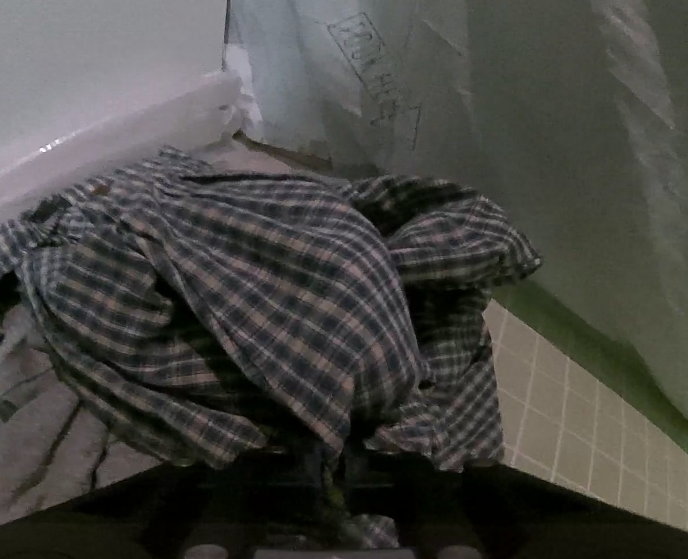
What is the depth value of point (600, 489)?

11.0 in

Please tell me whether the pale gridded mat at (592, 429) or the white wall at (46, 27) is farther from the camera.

The pale gridded mat

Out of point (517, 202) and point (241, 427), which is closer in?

Point (241, 427)

